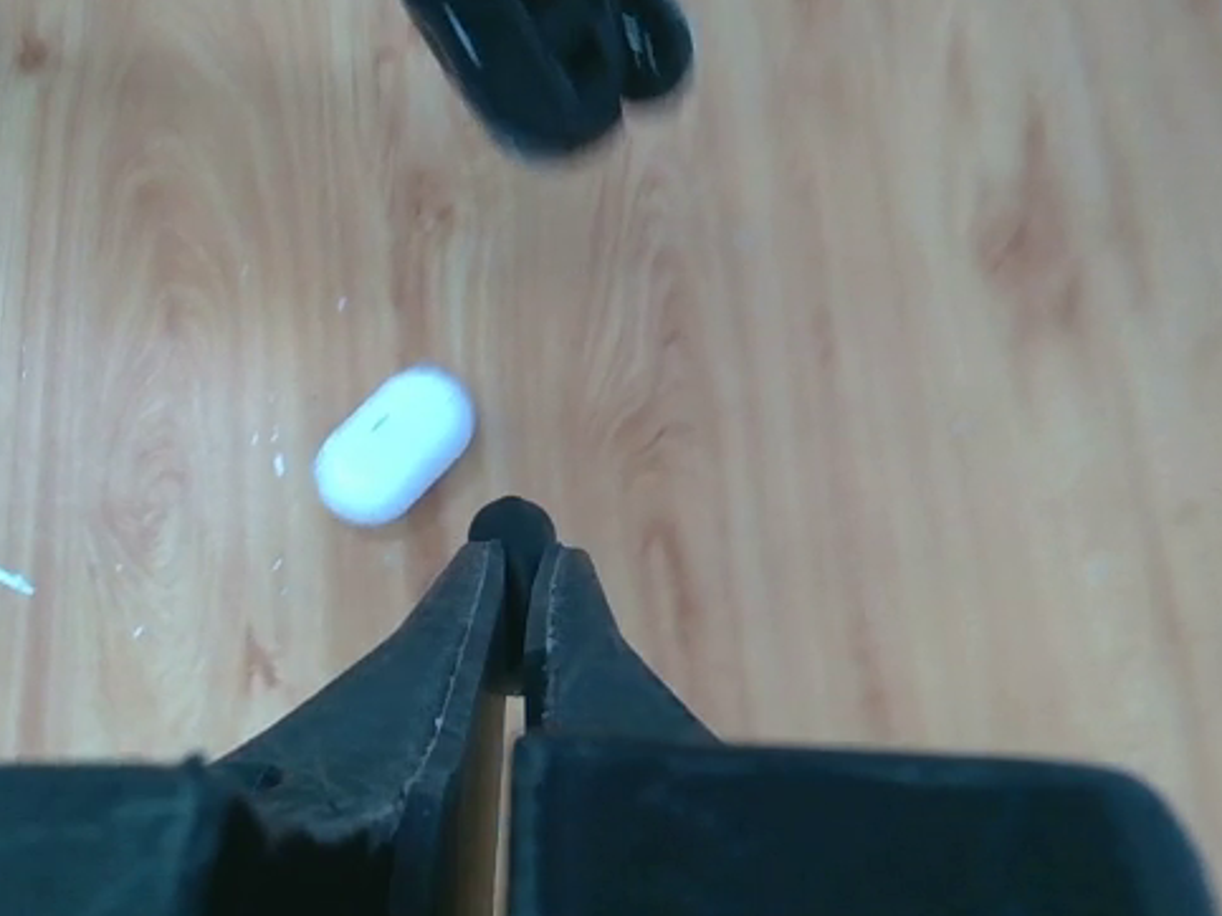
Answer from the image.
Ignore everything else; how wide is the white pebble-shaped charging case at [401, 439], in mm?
That'd be about 39 mm.
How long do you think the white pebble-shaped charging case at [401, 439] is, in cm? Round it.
I'd put the white pebble-shaped charging case at [401, 439] at 7 cm.
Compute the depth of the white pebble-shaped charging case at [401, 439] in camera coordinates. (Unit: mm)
About 401 mm from the camera.
